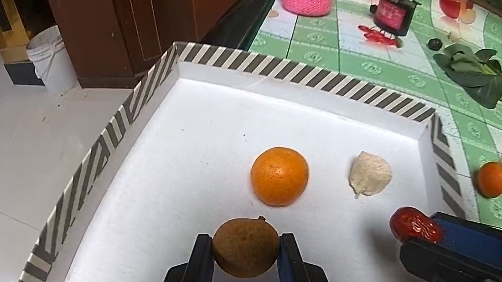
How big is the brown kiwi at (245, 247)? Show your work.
True size ~ 2.6 cm
Opposite edges: (213, 250), (278, 245)
Apparent size = sqrt((278 - 213)**2 + (250 - 245)**2) = 65 px
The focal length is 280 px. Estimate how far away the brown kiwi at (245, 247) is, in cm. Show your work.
Depth = focal length * true size / apparent size = 280 * 2.6 / 65 = 11.2 cm
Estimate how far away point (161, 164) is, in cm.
17.9
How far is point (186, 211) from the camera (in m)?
0.16
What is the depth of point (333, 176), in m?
0.18
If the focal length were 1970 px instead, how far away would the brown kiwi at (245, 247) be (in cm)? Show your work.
Depth = focal length * true size / apparent size = 1970 * 2.6 / 65 = 78.8 cm
